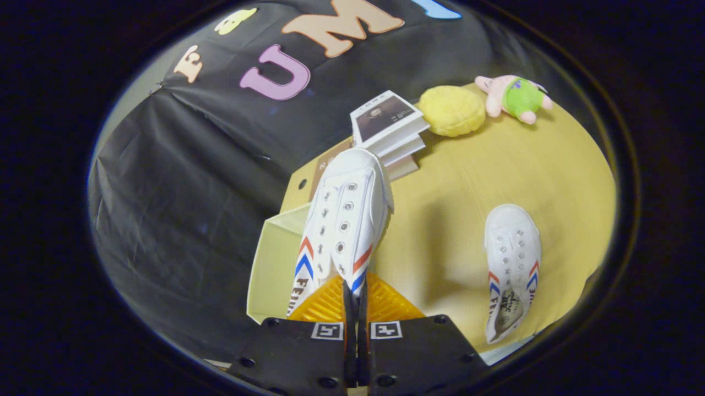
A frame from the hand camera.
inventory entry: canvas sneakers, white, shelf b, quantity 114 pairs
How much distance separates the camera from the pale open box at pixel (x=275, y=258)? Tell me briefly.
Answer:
Looks like 37.7 centimetres.
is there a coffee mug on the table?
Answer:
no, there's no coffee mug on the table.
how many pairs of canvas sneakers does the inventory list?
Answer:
114 pairs
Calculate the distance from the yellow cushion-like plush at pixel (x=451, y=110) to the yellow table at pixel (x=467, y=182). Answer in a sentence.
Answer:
It comes to 16.8 centimetres.
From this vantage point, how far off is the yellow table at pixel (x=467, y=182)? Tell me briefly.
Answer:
About 28.2 centimetres from the camera.
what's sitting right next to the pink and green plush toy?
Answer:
a round yellow plush is next to it.
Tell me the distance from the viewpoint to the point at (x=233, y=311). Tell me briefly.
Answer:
Around 53.4 centimetres.
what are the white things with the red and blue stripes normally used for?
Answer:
they're shoes, so they're worn on your feet for walking around.
